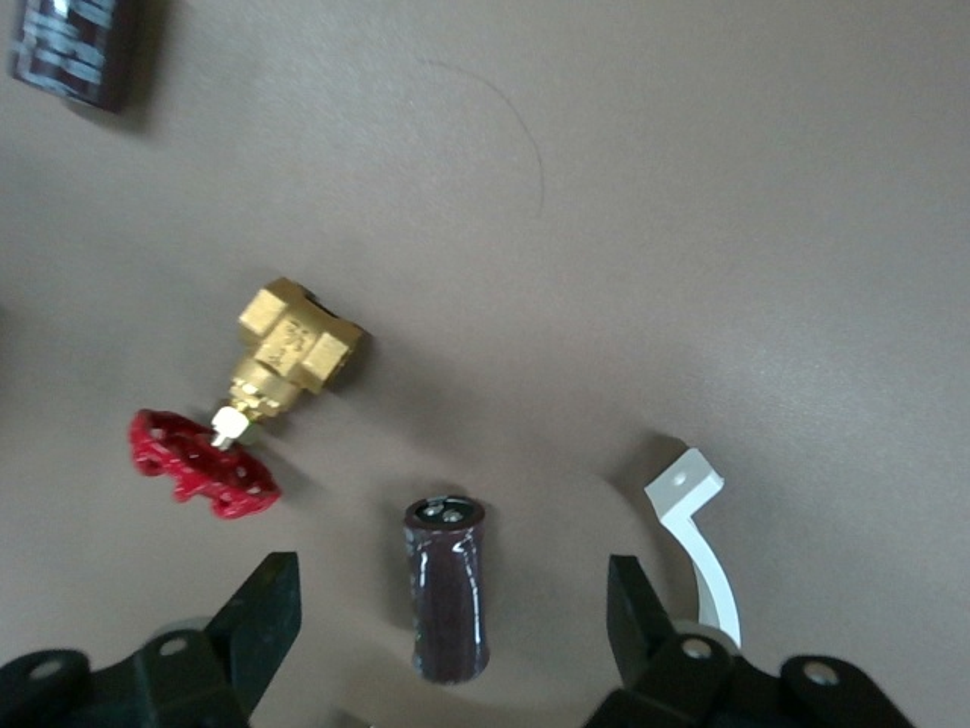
Given that the red handle at (226, 475) won't move, must the dark brown electrolytic capacitor at (447, 589) go left or right to reach it? Answer in JSON.
Answer:
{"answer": "left"}
The dark brown electrolytic capacitor at (447, 589) is the goal: which vertical direction on screen gets the red handle at (226, 475) there? Answer in JSON.
Answer:
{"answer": "down"}
